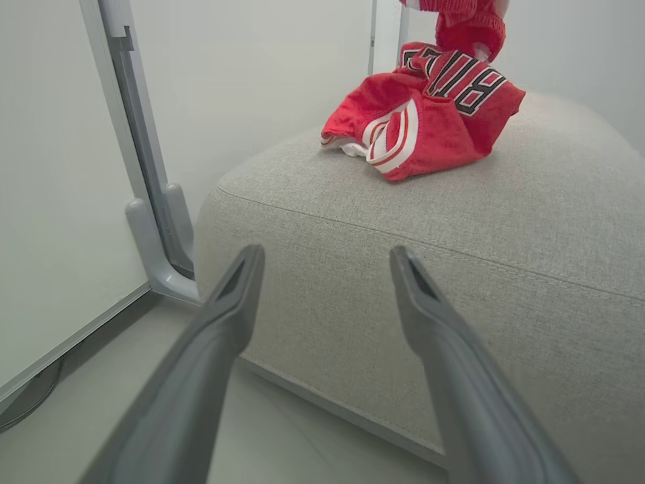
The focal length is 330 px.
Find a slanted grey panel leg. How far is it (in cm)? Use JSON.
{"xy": [172, 284], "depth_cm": 64.0}
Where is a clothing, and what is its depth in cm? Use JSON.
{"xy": [420, 119], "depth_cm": 32.6}
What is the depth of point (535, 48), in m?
1.02
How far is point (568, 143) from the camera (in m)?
0.41
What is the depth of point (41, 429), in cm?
46.1
